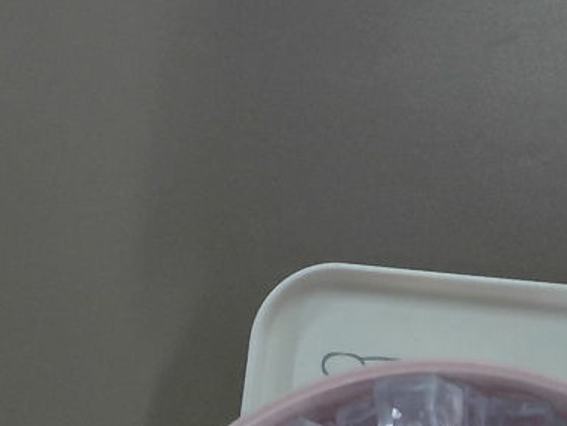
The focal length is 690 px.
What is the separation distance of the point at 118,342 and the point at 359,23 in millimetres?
178

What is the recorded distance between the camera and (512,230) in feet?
0.925

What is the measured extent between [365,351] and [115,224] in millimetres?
125

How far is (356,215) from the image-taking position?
295 mm

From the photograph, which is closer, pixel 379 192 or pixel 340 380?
pixel 340 380

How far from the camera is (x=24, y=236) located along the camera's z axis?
1.054ft

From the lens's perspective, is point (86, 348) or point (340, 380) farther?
point (86, 348)

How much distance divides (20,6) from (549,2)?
0.247 meters

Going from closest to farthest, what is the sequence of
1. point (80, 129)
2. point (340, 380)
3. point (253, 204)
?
point (340, 380) < point (253, 204) < point (80, 129)

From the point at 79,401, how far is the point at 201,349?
5.8 cm

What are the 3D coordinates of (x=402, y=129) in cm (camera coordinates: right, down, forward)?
(5.2, -3.6, 29.9)

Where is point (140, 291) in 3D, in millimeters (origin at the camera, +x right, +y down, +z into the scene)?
(-62, 35, 306)

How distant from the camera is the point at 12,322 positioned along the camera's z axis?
12.37 inches

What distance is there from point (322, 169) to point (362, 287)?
0.181ft

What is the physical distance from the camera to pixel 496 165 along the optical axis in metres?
0.289

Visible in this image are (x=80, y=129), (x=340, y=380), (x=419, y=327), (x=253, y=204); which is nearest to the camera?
(x=340, y=380)

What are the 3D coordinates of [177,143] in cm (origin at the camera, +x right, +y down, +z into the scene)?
(-4.7, -3.1, 31.7)

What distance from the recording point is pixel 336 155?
0.302 m

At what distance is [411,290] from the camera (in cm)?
28.1

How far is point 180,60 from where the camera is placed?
12.77 inches

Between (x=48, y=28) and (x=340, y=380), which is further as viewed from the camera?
(x=48, y=28)

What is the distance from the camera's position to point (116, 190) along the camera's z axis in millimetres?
318

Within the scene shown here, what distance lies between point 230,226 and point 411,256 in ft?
0.263
